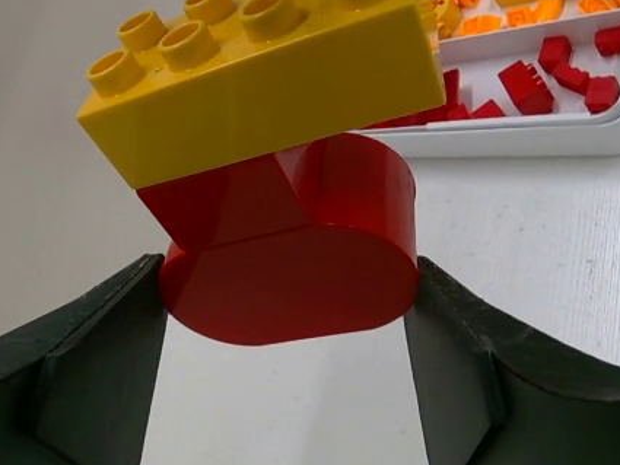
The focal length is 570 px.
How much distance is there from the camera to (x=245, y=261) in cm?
12.6

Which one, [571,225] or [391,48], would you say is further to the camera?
[571,225]

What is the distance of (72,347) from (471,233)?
367mm

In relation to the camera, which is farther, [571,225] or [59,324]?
[571,225]

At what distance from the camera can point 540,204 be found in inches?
15.54

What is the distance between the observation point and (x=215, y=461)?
0.504 m

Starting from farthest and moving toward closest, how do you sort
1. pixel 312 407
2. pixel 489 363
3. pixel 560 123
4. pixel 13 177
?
1. pixel 13 177
2. pixel 312 407
3. pixel 560 123
4. pixel 489 363

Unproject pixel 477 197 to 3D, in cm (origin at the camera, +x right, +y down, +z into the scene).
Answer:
(12.5, -2.6, 42.7)

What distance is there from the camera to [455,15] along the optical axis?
1.523ft

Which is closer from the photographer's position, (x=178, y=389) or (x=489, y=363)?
(x=489, y=363)

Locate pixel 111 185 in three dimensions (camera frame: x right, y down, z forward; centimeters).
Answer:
(-20.1, -4.7, 57.4)

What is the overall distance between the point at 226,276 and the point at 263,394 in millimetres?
388

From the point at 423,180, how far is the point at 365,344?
0.457 feet

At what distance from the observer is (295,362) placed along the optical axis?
485 mm

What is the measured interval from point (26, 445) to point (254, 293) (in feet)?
0.210

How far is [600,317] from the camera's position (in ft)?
1.146

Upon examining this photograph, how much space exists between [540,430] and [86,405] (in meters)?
0.071

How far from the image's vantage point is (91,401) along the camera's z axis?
0.097 metres

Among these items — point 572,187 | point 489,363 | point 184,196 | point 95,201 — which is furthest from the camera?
point 95,201

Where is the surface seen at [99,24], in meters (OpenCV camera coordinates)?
(-0.207, -0.205, 0.549)

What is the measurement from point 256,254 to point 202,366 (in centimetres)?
45.6

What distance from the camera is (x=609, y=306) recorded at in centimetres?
34.8

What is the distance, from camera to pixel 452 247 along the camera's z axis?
1.401 feet
